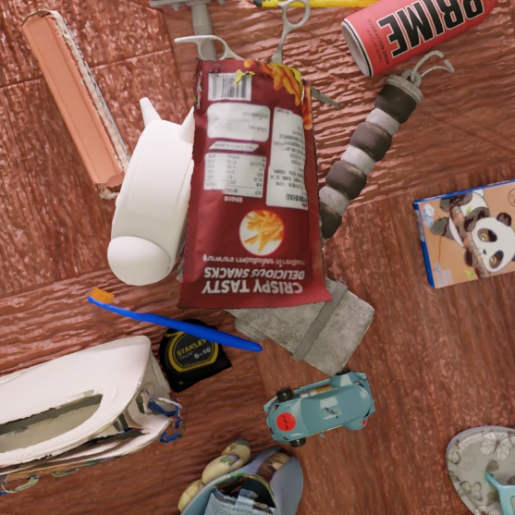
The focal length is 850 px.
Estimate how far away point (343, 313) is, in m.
0.767
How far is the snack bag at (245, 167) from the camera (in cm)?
71.8
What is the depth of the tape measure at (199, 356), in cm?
81.1
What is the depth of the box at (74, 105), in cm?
78.7
